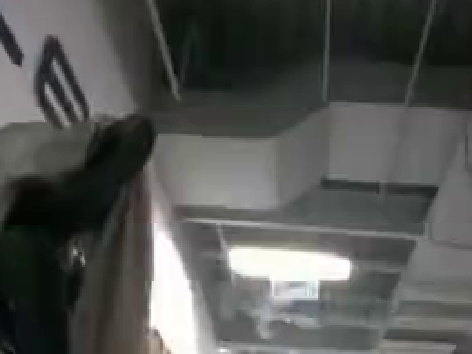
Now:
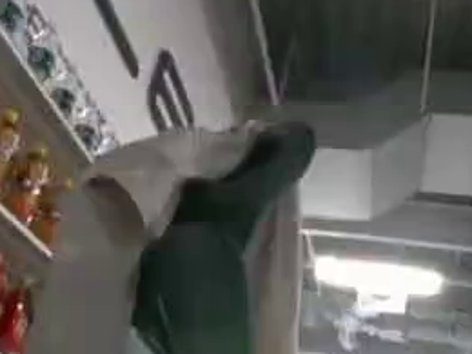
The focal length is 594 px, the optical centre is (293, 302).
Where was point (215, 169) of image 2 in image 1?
[54, 169]
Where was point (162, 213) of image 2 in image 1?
out of view
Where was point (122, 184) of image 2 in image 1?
out of view
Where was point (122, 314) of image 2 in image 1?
out of view
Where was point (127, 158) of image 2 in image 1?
out of view
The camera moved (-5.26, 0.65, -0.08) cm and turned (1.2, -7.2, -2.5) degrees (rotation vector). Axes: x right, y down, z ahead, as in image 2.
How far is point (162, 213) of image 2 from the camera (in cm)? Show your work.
Match in image 1: out of view, so can't triangulate
Depth ~ 38.7 cm
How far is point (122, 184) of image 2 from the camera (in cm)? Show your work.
Match in image 1: out of view, so can't triangulate
Depth ~ 37.6 cm
